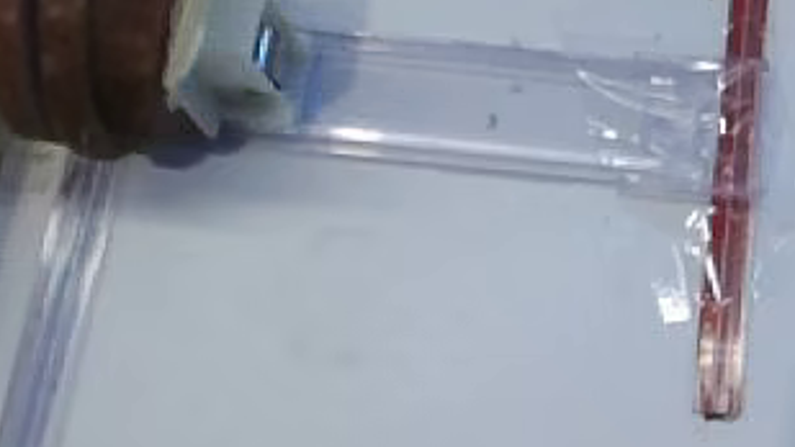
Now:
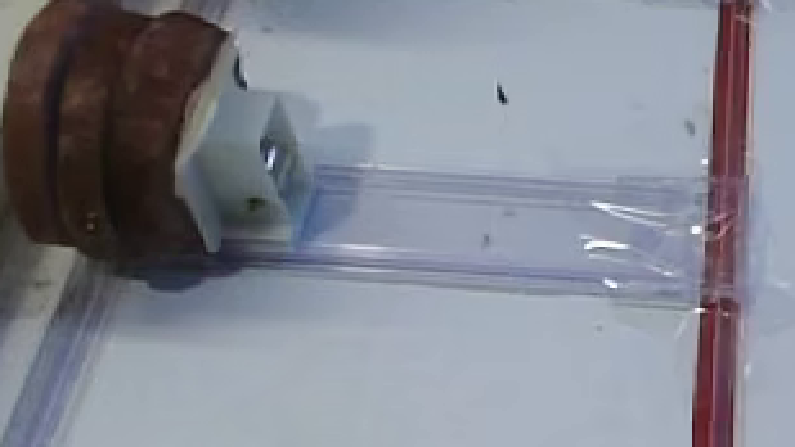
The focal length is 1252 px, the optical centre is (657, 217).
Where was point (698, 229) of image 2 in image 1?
[712, 119]
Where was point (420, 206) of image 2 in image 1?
[424, 78]
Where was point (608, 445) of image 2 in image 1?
[614, 349]
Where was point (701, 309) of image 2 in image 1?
[711, 207]
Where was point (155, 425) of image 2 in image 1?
[172, 315]
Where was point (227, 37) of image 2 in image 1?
out of view
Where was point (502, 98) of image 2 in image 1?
out of view
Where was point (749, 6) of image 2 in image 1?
out of view
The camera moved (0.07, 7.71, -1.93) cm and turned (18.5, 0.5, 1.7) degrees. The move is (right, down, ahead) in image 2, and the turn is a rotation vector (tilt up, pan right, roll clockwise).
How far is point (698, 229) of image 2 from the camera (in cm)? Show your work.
Match in image 1: (712, 119)
Lens distortion: small
With the camera's turn undone = (712, 119) rotated by (-18.5, -0.5, -1.7) degrees = (705, 528)
Shift in y = 528 - 229 = 299 px
Pixels from centre = 528 - 217 = 311 px
Depth = (focal length · move down - pixels from centre · move ahead) / shift = (1252 · 7.71 - 311 · (-1.93)) / 299 = (9652.92 - (-600.23)) / 299 = 10253.15 / 299 = 34.3 cm
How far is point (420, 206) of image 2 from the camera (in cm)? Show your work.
Match in image 1: (424, 78)
Lens distortion: small
With the camera's turn undone = (424, 78) rotated by (-18.5, -0.5, -1.7) degrees = (410, 494)
Shift in y = 494 - 206 = 288 px
Pixels from centre = 494 - 217 = 277 px
Depth = (focal length · move down - pixels from centre · move ahead) / shift = (1252 · 7.71 - 277 · (-1.93)) / 288 = (9652.92 - (-534.61)) / 288 = 10187.53 / 288 = 35.4 cm
